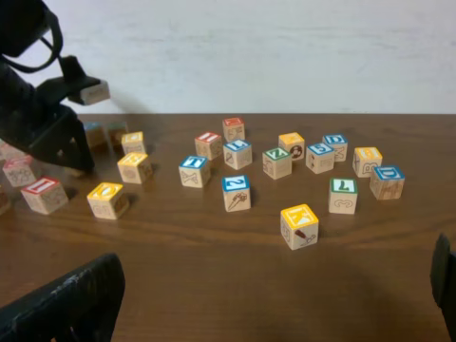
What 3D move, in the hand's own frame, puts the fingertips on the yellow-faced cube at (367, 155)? 4.8 inches right, 3.3 inches down, 12.4 inches forward
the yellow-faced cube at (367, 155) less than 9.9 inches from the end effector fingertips no
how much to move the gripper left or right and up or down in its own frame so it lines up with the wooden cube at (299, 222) 0.9 inches right, 4.0 inches down
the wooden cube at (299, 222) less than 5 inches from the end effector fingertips no
